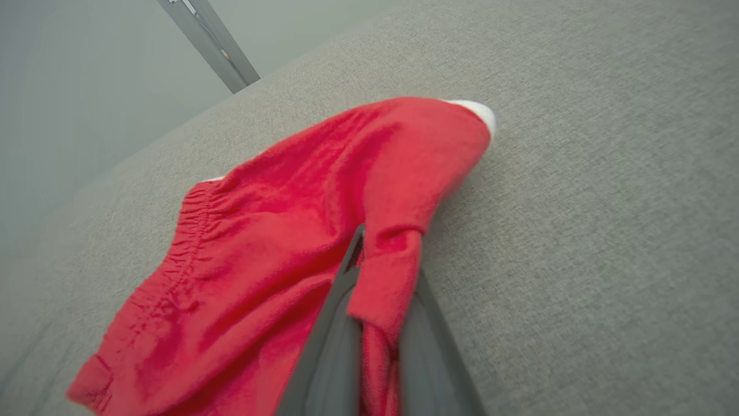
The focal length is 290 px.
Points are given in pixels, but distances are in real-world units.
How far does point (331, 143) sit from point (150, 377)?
0.388ft

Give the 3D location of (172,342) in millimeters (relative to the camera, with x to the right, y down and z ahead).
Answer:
(-79, 54, 112)

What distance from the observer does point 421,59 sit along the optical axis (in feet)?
0.75

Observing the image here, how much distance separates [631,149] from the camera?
5.01 inches

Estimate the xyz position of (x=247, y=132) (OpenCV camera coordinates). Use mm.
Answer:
(-109, -67, 255)

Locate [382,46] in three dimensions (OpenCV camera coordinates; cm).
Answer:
(1.3, -15.4, 27.1)

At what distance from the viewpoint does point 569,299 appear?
10.3cm

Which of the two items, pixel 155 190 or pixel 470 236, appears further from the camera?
pixel 155 190

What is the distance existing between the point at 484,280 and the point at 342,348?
0.08 m

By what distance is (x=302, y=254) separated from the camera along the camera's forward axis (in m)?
0.11

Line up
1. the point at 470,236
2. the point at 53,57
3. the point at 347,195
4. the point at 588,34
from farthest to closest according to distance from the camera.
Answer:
the point at 53,57
the point at 588,34
the point at 470,236
the point at 347,195

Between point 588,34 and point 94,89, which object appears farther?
point 94,89

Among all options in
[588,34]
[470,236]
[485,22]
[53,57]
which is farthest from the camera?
[53,57]

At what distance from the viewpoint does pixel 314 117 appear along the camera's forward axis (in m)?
0.23

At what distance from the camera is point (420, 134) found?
3.85 inches

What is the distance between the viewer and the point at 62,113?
0.57 m

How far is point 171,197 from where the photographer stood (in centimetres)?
23.3

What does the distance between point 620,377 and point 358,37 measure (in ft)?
1.13

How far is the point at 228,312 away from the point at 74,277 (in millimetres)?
216

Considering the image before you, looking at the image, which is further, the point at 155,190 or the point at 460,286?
the point at 155,190

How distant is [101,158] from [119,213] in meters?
0.57

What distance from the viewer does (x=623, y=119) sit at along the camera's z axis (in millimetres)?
137

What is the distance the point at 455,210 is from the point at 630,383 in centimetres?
8.5
